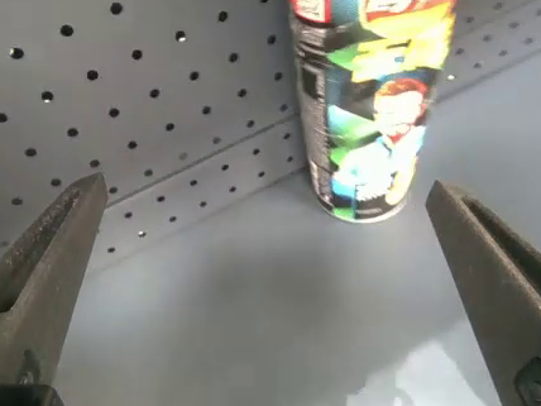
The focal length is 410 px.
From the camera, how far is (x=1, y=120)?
19.9cm

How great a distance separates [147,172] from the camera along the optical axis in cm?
26.4

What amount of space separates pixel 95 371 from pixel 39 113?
0.516 ft

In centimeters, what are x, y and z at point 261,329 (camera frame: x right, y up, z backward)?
(-0.6, -7.9, -25.6)

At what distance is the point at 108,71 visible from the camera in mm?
208

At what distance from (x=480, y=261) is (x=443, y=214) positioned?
21 millimetres

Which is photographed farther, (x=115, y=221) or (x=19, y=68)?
(x=115, y=221)

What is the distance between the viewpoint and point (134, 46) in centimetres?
20.7

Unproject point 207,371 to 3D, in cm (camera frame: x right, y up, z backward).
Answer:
(-3.7, -9.9, -23.9)

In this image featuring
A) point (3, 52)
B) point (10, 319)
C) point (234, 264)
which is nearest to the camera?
point (10, 319)

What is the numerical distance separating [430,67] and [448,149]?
0.459 ft

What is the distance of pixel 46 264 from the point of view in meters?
0.084

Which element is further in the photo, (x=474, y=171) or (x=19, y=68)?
(x=474, y=171)

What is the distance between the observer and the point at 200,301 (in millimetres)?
272

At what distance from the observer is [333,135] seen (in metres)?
0.244

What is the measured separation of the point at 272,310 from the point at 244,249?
0.052 metres

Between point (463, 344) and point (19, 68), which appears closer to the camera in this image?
point (19, 68)

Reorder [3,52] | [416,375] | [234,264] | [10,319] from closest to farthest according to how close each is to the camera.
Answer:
[10,319] → [3,52] → [416,375] → [234,264]

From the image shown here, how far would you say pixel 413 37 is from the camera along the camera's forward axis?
0.638 feet

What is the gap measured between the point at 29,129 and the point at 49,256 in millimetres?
154

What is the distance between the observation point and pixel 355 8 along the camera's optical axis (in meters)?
0.180

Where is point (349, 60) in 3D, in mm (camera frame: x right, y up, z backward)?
(37, 67, -201)

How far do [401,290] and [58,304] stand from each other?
22.4 cm
